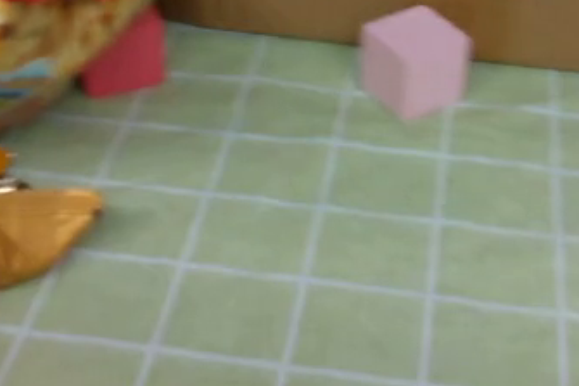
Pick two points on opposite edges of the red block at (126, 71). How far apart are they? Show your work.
Actual size ≈ 4.2 cm
Edges: (99, 97), (163, 37)
Size in the image = √((163 - 99)² + (97 - 37)²) = 88 px
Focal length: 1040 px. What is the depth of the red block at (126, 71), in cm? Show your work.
Depth = focal length × actual size / size in the image = 1040 × 4.2 / 88 = 49.6 cm
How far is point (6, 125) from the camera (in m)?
0.438
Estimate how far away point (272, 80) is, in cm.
50.9
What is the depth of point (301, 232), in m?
0.428
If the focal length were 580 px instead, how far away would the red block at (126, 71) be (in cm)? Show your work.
Depth = focal length × actual size / size in the image = 580 × 4.2 / 88 = 27.7 cm
